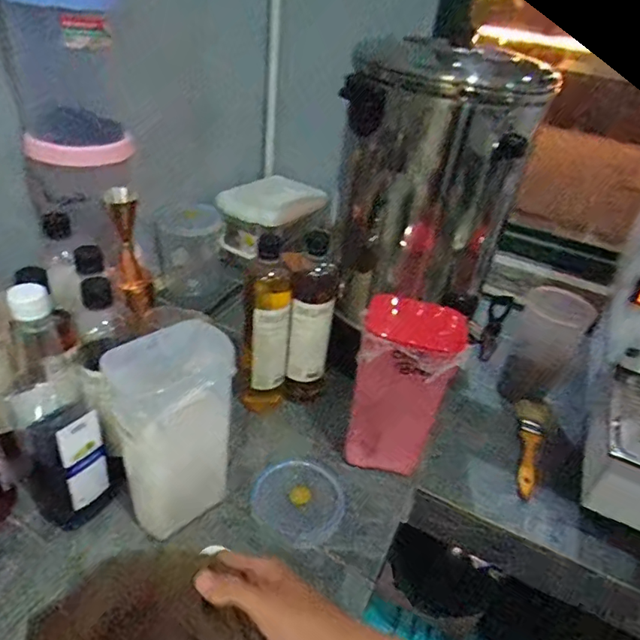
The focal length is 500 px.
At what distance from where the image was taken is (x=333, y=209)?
80.4 centimetres

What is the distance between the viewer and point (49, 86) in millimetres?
639

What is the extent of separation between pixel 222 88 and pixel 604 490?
114.8cm

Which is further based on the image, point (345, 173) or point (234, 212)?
point (234, 212)

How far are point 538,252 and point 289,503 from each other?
909 millimetres

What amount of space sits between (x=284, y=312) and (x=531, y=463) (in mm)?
431

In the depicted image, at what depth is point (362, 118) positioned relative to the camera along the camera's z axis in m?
0.66

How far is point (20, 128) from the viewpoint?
65.2 cm

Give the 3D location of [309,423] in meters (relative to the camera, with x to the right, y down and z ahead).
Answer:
(-0.015, 0.157, 0.763)

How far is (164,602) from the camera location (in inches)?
14.77

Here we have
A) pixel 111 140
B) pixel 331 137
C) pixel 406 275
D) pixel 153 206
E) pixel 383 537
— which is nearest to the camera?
pixel 383 537

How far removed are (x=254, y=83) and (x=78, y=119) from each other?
60.7cm

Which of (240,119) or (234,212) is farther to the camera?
(240,119)

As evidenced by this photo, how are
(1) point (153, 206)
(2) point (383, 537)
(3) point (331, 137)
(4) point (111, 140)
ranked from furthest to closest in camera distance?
(3) point (331, 137)
(1) point (153, 206)
(4) point (111, 140)
(2) point (383, 537)

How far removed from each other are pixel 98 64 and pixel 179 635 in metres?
0.66

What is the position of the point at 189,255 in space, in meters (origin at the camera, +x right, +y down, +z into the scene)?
(-0.273, -0.136, 1.048)

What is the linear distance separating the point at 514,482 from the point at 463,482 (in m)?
0.08

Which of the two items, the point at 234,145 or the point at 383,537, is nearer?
the point at 383,537

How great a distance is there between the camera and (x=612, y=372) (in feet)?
2.36

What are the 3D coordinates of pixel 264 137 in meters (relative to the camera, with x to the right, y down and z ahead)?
(-0.139, -0.458, 1.259)

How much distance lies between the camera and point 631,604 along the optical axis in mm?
623

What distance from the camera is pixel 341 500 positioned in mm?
660

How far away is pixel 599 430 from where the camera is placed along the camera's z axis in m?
0.75
